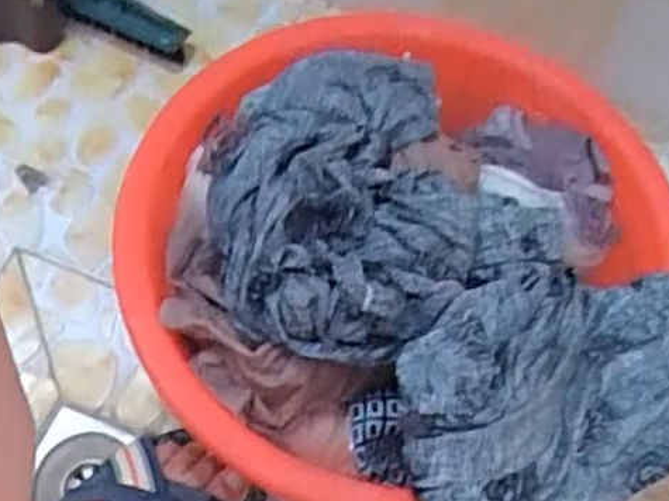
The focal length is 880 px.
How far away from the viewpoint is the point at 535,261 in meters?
0.596

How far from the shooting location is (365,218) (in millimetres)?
535

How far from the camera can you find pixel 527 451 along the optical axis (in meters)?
0.491

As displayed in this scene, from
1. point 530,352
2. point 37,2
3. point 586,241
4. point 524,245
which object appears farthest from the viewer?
point 37,2

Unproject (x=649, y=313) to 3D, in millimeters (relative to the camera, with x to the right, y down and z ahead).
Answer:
(202, 40, 566)

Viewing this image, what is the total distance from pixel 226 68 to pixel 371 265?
0.228 meters

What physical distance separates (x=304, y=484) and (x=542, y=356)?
16.2 cm

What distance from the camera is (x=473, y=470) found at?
48.3cm

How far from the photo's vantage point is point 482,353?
502 mm

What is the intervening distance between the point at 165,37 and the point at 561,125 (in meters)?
0.352

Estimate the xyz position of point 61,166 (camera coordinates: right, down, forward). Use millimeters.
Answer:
(-235, -72, 750)

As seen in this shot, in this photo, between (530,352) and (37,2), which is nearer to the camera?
(530,352)

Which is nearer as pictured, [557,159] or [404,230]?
[404,230]

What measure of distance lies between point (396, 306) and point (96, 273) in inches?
11.35

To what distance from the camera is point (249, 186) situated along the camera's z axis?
55.1 centimetres

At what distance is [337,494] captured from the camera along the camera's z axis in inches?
20.68

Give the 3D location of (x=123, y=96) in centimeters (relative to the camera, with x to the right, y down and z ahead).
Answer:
(-19.3, -14.1, 79.6)

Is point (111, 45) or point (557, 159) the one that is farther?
point (111, 45)

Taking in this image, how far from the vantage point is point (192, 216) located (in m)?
0.619

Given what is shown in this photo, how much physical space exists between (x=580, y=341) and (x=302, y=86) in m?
0.259

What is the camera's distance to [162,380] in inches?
21.83

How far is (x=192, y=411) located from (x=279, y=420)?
59mm

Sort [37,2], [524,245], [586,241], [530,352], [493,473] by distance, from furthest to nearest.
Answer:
[37,2] → [586,241] → [524,245] → [530,352] → [493,473]
